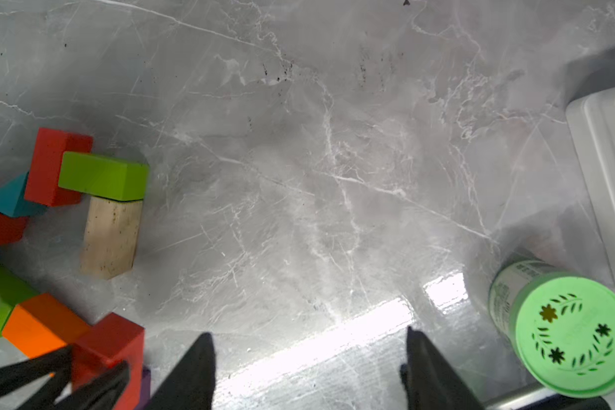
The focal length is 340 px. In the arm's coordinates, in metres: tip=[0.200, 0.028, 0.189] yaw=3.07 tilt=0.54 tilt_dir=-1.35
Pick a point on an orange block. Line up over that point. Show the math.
Orange block: pixel (42, 326)
Where the gripper would land: (336, 241)
Gap right in the image ≈ -0.248 m
Gap up in the image ≈ -0.069 m
Image right, in the arm's axes = (cos(yaw), sin(yaw)) = (cos(3.07), sin(3.07)) = (-0.997, 0.072)
Image up, in the arm's axes = (-sin(yaw), cos(yaw)) = (-0.072, -0.997)
Move = gap right × image right + gap up × image up = -0.248 × (-0.997, 0.072) + (-0.069) × (-0.072, -0.997) = (0.252, 0.051) m
Target = tip + move = (0.200, 0.028) + (0.252, 0.051) = (0.452, 0.079) m
Distance to move = √(0.252² + 0.051²) = 0.257 m
Lined up before the move (within 0.02 m)? 0.257 ≥ 0.02, so no
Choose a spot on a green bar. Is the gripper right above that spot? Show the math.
Green bar: pixel (95, 174)
Where the gripper would land: (336, 241)
Gap right in the image ≈ -0.198 m
Gap up in the image ≈ 0.051 m
Image right, in the arm's axes = (cos(yaw), sin(yaw)) = (cos(3.07), sin(3.07)) = (-0.997, 0.072)
Image up, in the arm's axes = (-sin(yaw), cos(yaw)) = (-0.072, -0.997)
Move = gap right × image right + gap up × image up = -0.198 × (-0.997, 0.072) + 0.051 × (-0.072, -0.997) = (0.194, -0.065) m
Target = tip + move = (0.200, 0.028) + (0.194, -0.065) = (0.394, -0.037) m
Distance to move = √(0.194² + (-0.065)²) = 0.205 m
Lined up (within 0.02 m)? 0.205 ≥ 0.02, so no
